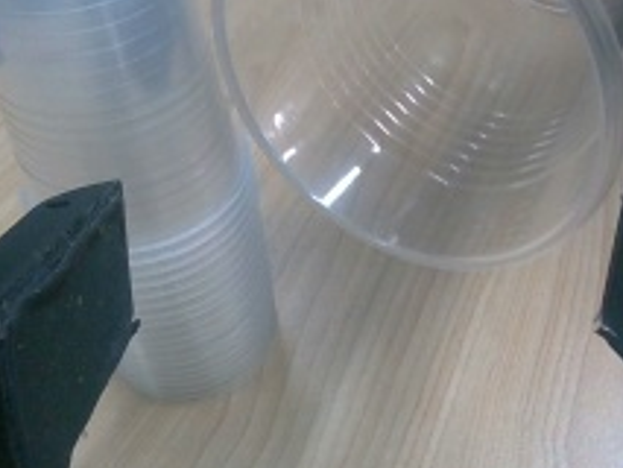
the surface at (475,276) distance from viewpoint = 27.7 cm.
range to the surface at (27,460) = 7.1 cm.
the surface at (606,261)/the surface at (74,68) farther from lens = The surface at (606,261).
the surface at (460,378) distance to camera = 24.5 cm.
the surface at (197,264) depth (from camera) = 18.7 cm.
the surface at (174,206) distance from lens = 17.3 cm.
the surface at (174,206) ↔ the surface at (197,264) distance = 2.2 cm.
